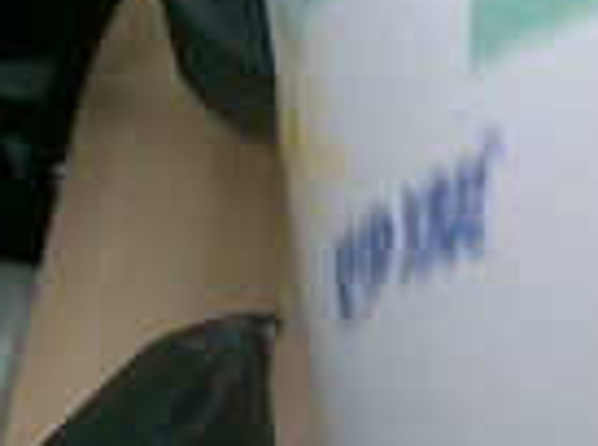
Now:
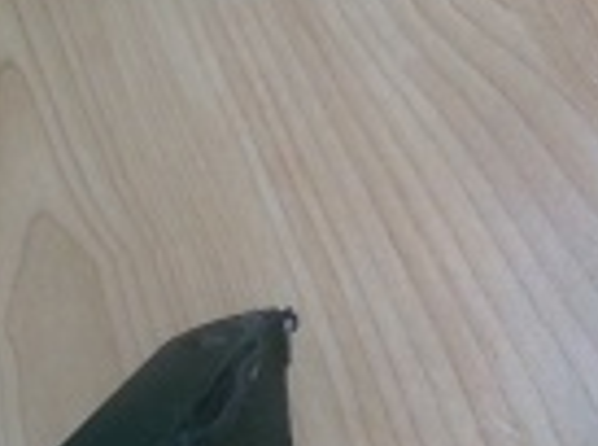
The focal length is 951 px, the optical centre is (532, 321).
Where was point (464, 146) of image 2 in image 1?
out of view
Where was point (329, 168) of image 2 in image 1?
out of view
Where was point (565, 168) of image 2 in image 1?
out of view
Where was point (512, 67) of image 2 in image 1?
out of view
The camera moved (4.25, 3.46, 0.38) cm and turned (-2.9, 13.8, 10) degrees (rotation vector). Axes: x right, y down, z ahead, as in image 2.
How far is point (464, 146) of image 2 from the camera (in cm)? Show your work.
In image 1: out of view, so can't triangulate
Depth ≈ 22.8 cm
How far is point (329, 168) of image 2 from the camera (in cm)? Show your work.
In image 1: out of view, so can't triangulate
Depth ≈ 22.7 cm
